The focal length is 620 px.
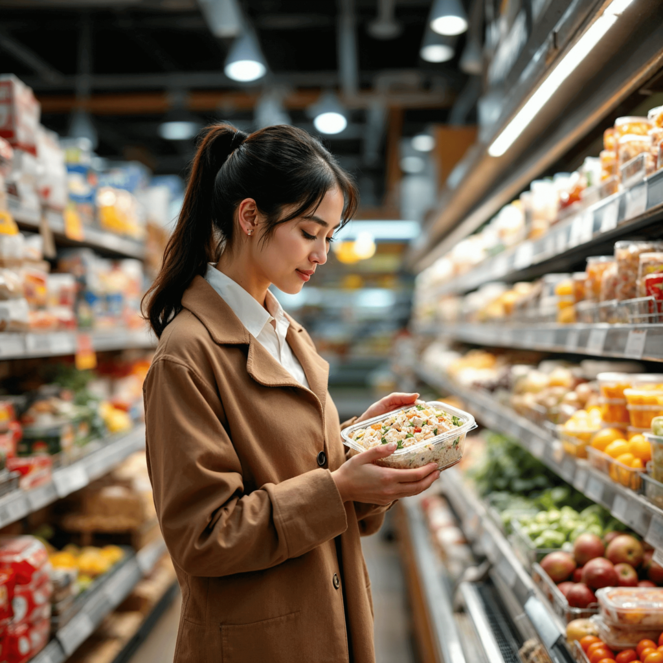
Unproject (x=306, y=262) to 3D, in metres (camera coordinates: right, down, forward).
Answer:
(-0.06, -0.16, 1.43)

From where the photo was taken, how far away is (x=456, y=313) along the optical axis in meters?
4.71

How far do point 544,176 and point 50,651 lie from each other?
299cm

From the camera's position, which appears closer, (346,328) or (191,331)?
(191,331)

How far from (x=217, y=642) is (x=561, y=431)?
121 centimetres

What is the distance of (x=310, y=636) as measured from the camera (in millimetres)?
1334

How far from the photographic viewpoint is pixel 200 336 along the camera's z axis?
4.34ft

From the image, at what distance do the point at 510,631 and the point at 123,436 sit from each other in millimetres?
2154

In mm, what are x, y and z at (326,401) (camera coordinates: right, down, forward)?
(-12, 174, 1541)

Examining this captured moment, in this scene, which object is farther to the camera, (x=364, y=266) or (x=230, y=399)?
(x=364, y=266)

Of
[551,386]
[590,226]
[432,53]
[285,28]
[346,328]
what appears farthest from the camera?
[346,328]

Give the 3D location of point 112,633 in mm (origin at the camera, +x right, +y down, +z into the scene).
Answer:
(-1072, 1477, 3018)

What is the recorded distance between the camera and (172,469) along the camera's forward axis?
1201mm

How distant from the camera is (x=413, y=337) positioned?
8008mm

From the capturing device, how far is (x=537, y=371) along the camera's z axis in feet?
9.11

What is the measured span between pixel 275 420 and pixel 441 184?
180 inches

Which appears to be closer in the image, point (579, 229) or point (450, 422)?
point (450, 422)

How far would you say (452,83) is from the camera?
27.6 feet

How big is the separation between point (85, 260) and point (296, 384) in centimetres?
215

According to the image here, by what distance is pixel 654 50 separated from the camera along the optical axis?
152cm

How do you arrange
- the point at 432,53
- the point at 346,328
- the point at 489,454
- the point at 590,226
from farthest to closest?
the point at 346,328
the point at 432,53
the point at 489,454
the point at 590,226

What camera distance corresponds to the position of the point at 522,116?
86.0 inches

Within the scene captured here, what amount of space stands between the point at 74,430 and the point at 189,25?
19.7 feet
